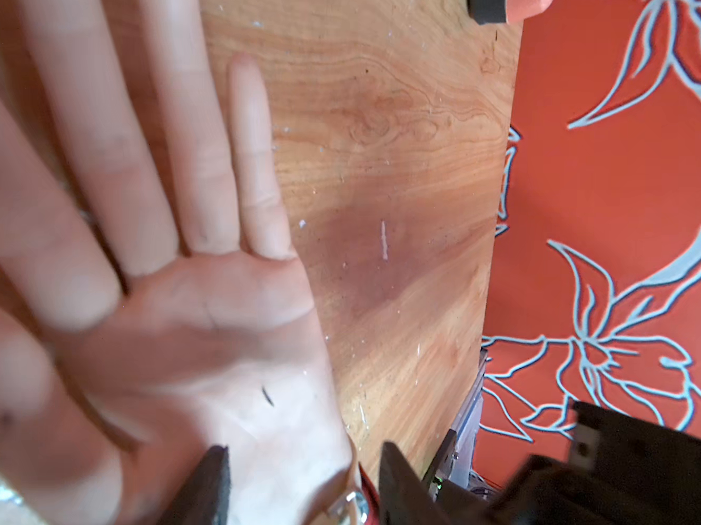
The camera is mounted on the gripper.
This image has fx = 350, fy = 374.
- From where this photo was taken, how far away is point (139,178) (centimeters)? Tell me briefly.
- 8.2 centimeters or so.
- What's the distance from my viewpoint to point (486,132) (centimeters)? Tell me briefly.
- 43.1 centimeters or so.
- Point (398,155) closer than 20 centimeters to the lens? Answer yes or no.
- No
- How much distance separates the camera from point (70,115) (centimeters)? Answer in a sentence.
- I'd estimate 6.9 centimeters.
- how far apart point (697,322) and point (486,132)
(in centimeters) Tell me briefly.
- approx 41.4 centimeters
